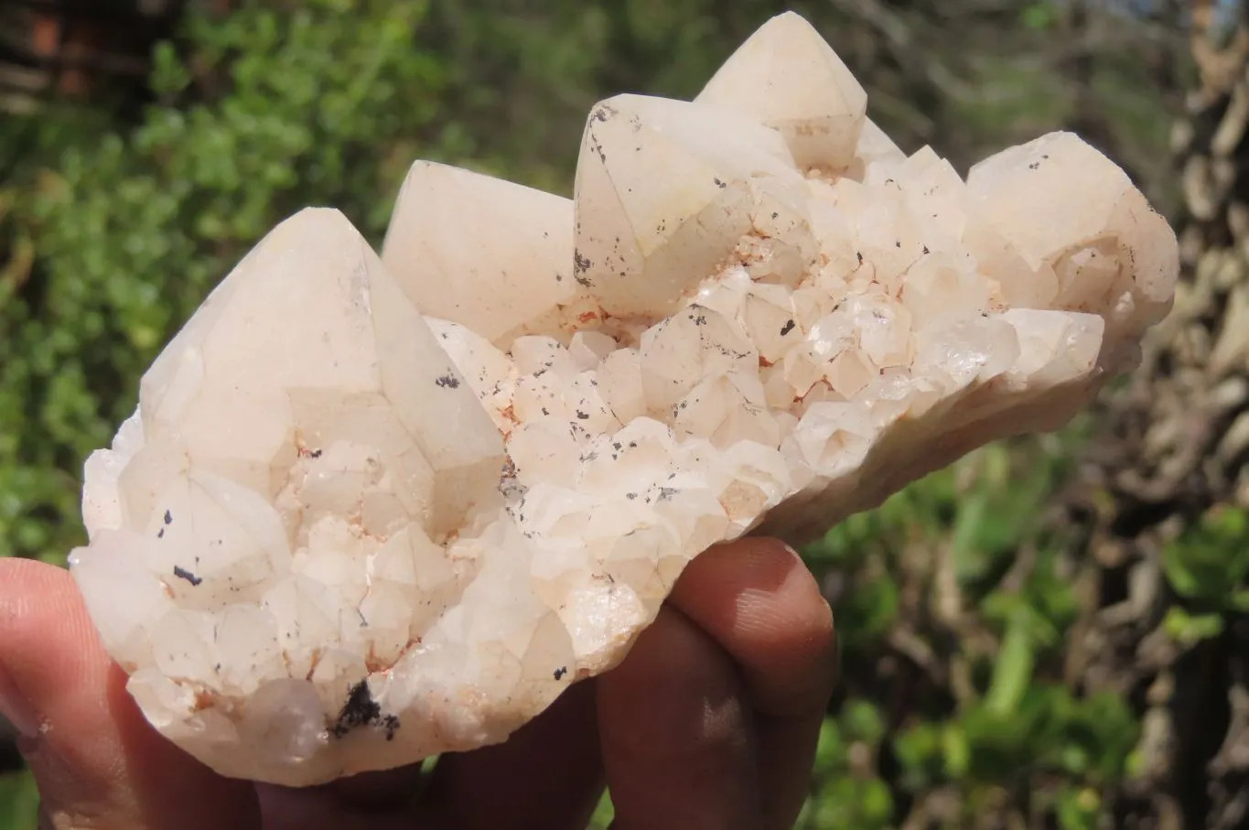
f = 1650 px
Please, the length of the white quartz crystal at 581,404? Give it in cm. Answer in a sentence. Answer: The maximum extent of the white quartz crystal at 581,404 is roughly 12.4 cm.
How much distance separates the camera from the white quartz crystal at 581,404? Give it in cm. Answer in a sentence. Answer: From where the picture was taken, the white quartz crystal at 581,404 is about 18.9 cm away.
